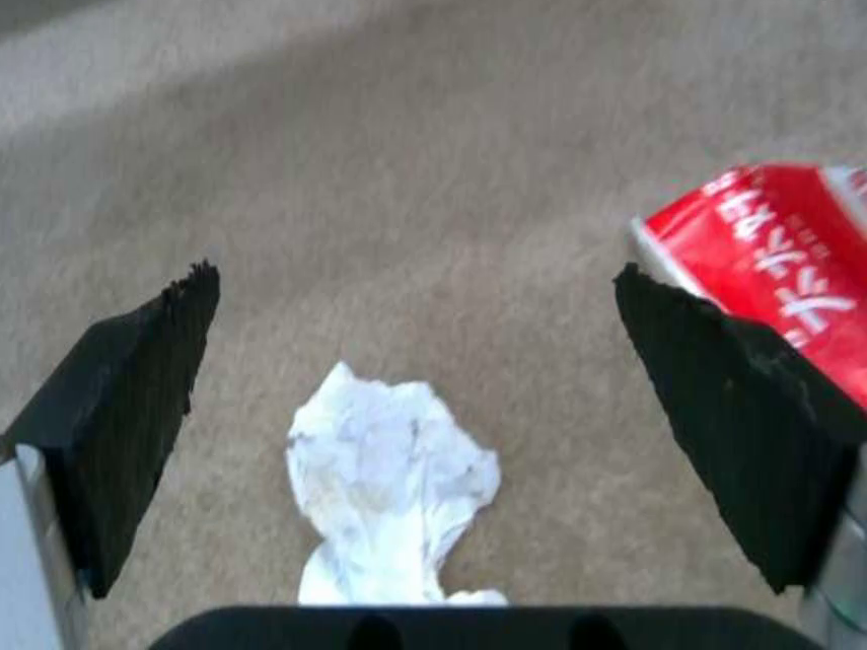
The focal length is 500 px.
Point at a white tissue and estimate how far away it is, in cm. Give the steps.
Pixel: (391, 481)
Endpoints: (293, 490), (499, 480)
Span in pixels = sqrt((499 - 293)^2 + (490 - 480)^2) = 206 px
True span ≈ 9.9 cm
Depth = focal length * true span / span in pixels = 500 * 9.9 / 206 = 24.0 cm
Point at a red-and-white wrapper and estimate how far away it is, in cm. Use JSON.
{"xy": [767, 240], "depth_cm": 25.6}
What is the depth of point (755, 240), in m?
0.258
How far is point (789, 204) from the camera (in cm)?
25.6
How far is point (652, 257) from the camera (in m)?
0.273
